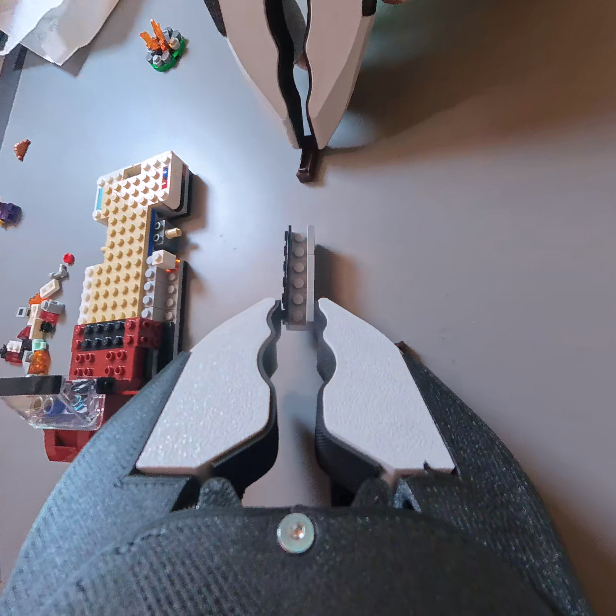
### From where this photo was taken, how far away is the spot at (198, 206)?
200 mm.

### depth from camera for the spot at (550, 463)
110 mm.

### Which is further into the scene, the spot at (150, 497) or the spot at (306, 207)?
The spot at (306, 207).

